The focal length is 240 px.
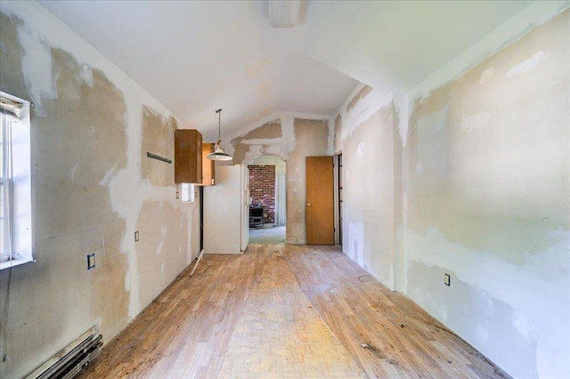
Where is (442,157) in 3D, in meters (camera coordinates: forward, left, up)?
(2.28, -1.51, 0.31)

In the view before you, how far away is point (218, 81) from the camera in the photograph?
307 centimetres

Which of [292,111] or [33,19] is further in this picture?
[292,111]

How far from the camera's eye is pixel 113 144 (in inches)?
82.2

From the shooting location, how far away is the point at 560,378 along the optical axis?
136 centimetres

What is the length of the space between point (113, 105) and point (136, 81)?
47cm

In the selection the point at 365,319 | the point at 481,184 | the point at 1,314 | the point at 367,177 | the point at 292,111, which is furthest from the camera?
the point at 292,111

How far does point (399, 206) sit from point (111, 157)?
10.2ft

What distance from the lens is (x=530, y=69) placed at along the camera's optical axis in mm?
1526

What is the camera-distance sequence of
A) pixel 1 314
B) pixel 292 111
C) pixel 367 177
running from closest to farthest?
pixel 1 314 < pixel 367 177 < pixel 292 111

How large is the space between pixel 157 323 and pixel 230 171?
3.15 m

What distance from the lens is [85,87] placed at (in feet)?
5.79

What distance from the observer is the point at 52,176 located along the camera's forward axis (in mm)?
1504

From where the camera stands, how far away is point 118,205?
2.14 m

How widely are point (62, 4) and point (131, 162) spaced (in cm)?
127

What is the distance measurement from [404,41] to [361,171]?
2234 millimetres

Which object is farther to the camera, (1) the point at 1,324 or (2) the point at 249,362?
(2) the point at 249,362

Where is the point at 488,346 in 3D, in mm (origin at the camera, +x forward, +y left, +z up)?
(1799, -1544, -1193)

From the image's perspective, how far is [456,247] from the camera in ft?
6.95

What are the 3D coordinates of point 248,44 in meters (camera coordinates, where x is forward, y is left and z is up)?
(2.52, 0.38, 1.55)

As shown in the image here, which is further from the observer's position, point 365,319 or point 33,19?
point 365,319

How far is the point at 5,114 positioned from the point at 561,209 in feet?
10.3

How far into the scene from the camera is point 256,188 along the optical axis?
933 centimetres
